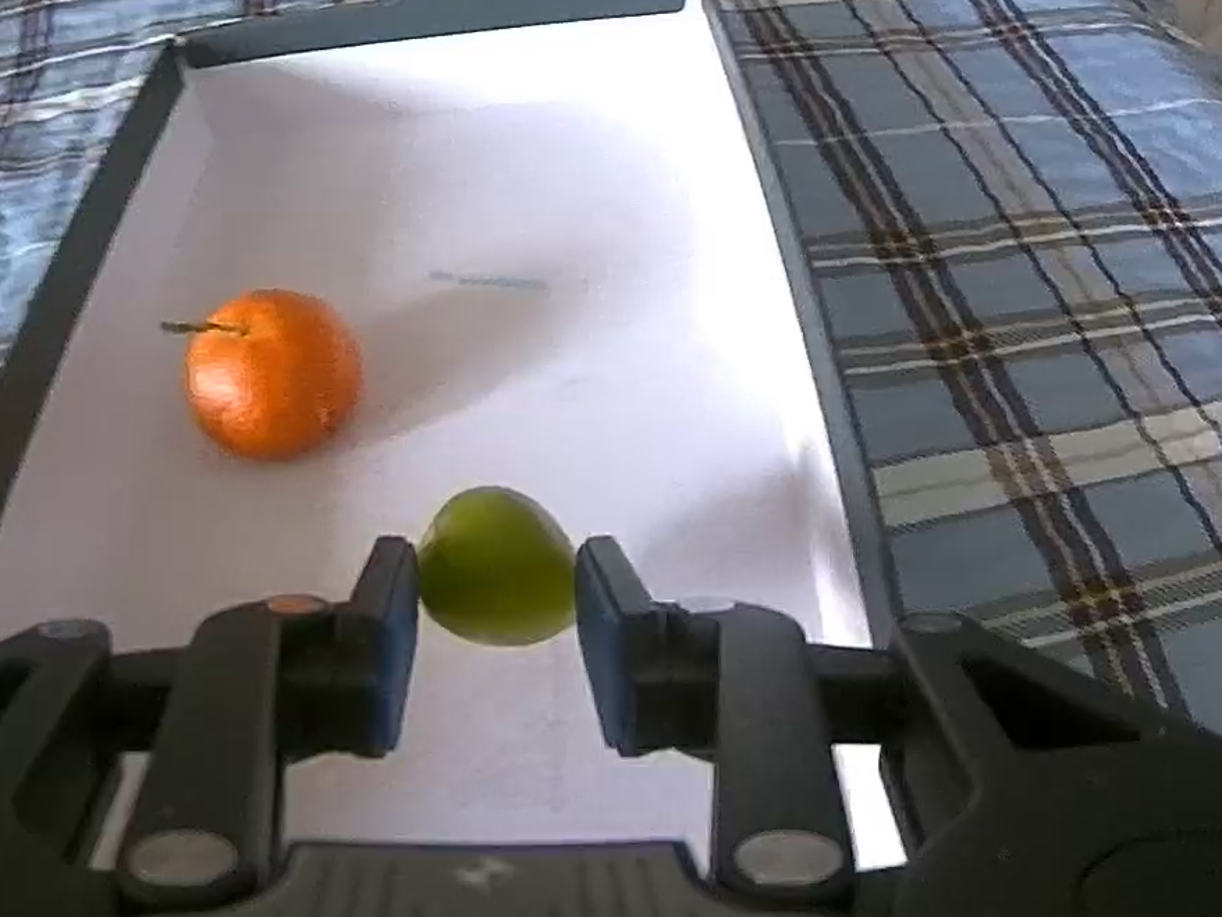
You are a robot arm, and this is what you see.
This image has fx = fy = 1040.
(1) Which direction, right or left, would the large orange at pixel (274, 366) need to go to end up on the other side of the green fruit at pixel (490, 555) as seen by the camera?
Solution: Right.
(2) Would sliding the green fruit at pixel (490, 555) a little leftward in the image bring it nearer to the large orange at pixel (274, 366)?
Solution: Yes.
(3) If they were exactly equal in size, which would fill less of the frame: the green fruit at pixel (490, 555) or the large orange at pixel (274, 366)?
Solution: The large orange.
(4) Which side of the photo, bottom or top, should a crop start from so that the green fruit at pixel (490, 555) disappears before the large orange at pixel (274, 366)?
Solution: Bottom.
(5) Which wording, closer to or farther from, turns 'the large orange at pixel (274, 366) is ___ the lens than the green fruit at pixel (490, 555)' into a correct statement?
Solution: Farther from.
